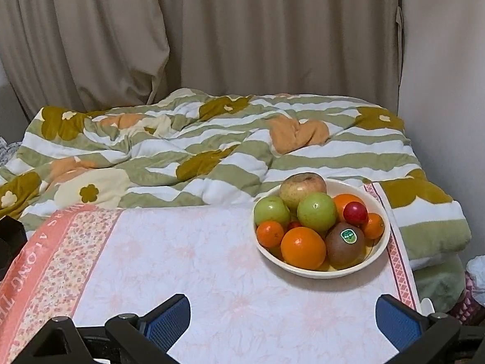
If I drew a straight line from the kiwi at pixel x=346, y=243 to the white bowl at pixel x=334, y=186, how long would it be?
14.3 cm
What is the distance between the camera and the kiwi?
38.9 cm
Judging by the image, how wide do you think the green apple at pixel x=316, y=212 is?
5.4 cm
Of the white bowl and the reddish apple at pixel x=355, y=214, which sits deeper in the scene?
the white bowl
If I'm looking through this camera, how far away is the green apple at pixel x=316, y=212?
40.2 cm
